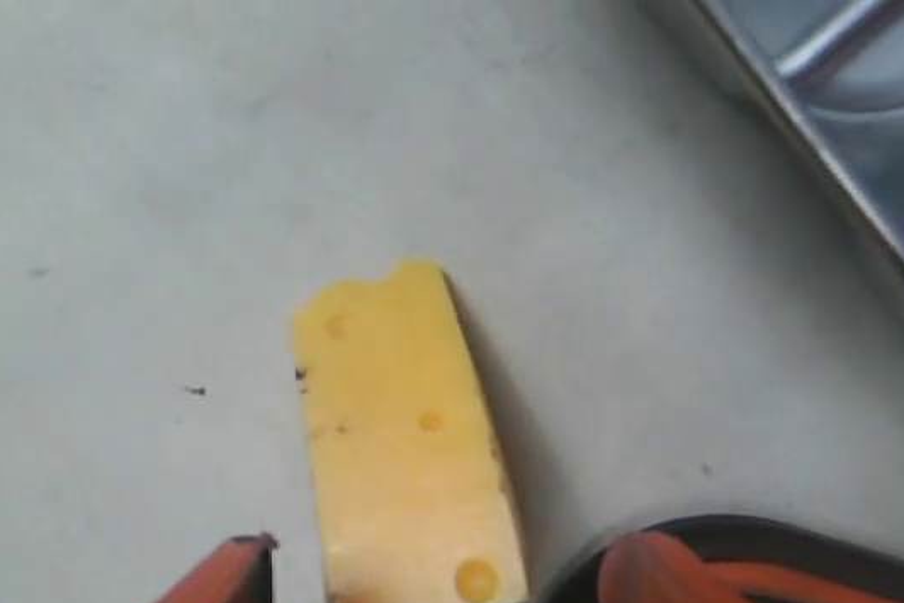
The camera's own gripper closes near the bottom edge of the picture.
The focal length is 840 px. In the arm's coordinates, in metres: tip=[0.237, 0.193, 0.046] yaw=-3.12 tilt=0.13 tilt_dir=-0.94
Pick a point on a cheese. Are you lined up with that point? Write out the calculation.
Cheese: pixel (417, 517)
Spot straight below the gripper: (459, 524)
Gap right in the image ≈ -0.008 m
Gap up in the image ≈ 0.001 m
Image right, in the arm's axes = (cos(yaw), sin(yaw)) = (cos(-3.12), sin(-3.12)) = (-1.000, -0.022)
Image up, in the arm's axes = (-sin(yaw), cos(yaw)) = (0.022, -1.000)
Move = gap right · image right + gap up · image up = -0.008 · (-1.000, -0.022) + 0.001 · (0.022, -1.000) = (0.008, -0.001) m
New position = tip + move = (0.237, 0.193) + (0.008, -0.001) = (0.245, 0.192) m
Distance to move = √(0.008² + (-0.001)²) = 0.008 m
Lined up (within 0.02 m)? 0.008 < 0.02, so yes
